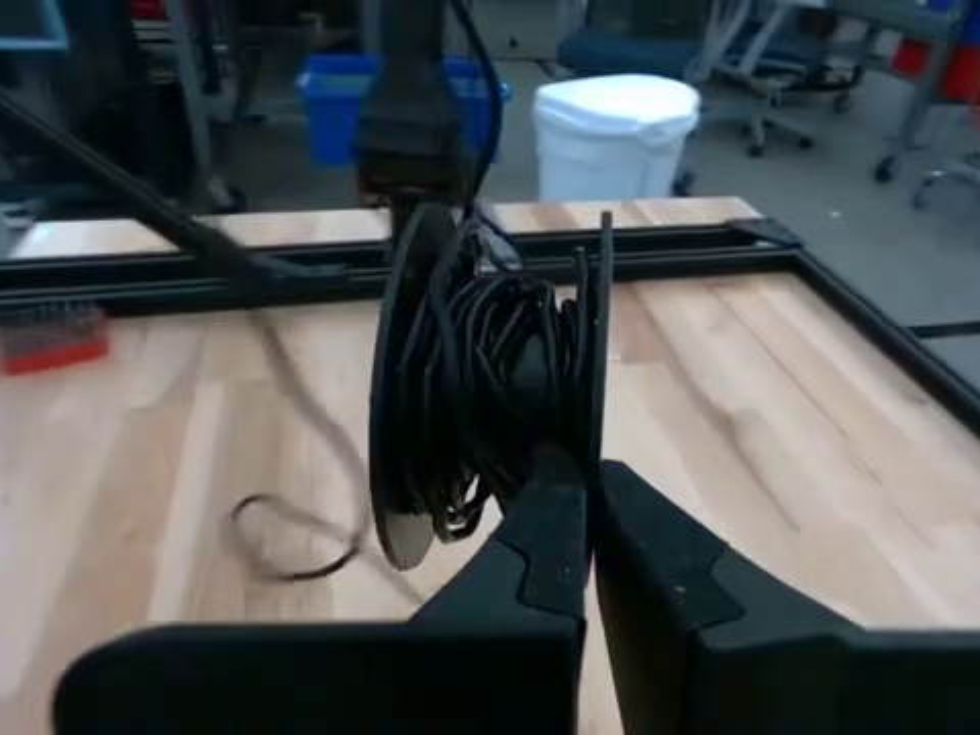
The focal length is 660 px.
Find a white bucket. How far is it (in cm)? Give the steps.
Position in the image: (615, 121)
Endpoints: (537, 137), (684, 137)
Span in pixels = 684 − 537 = 147 px
Actual span ≈ 37.4 cm
Distance = focal length × actual span ÷ span in pixels = 660 × 37.4 ÷ 147 = 167.9 cm
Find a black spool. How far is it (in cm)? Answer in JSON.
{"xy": [474, 399], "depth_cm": 12.2}
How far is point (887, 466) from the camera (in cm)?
44.1
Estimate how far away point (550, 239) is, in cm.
63.3
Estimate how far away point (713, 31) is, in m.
2.70
